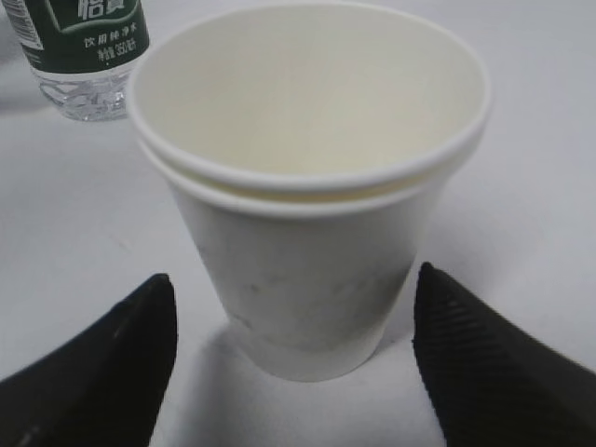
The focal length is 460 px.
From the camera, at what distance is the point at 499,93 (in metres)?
0.25

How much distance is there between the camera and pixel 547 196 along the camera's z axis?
0.19m

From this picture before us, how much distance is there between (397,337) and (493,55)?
0.711 ft

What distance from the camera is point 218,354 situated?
140 millimetres

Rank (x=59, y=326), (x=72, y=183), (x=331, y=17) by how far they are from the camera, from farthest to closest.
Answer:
(x=72, y=183), (x=59, y=326), (x=331, y=17)

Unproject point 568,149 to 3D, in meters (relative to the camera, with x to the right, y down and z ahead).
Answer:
(0.126, -0.027, 0.216)

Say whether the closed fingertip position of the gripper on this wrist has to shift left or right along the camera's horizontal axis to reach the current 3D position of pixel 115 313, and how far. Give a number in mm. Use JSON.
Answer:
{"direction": "left", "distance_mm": 37}

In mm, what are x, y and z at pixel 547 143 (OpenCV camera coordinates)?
(117, -30, 219)

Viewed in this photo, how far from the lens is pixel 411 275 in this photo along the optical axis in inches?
6.37

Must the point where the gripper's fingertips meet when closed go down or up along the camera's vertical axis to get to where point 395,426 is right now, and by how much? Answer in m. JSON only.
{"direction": "down", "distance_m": 0.034}

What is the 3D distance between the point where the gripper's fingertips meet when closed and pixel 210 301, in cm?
4.4

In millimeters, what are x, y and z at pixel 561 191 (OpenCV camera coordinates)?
(110, -6, 194)

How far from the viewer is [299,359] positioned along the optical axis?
123 mm

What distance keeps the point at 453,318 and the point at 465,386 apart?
13 mm

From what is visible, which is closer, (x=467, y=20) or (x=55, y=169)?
(x=55, y=169)

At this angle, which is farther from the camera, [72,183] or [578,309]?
[72,183]

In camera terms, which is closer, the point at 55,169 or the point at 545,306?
the point at 545,306

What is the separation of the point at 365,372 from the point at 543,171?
0.422 feet

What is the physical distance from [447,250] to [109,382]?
126 mm

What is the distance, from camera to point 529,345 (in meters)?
0.08

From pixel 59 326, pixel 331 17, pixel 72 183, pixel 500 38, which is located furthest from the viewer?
pixel 500 38

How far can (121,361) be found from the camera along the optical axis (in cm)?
8.6

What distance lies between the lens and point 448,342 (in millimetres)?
99

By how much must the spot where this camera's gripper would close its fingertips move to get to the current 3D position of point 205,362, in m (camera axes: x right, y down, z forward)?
(-0.027, 0.021, 0.017)

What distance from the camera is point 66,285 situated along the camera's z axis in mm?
160

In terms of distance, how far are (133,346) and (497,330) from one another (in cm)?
7.1

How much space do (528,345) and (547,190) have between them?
132 mm
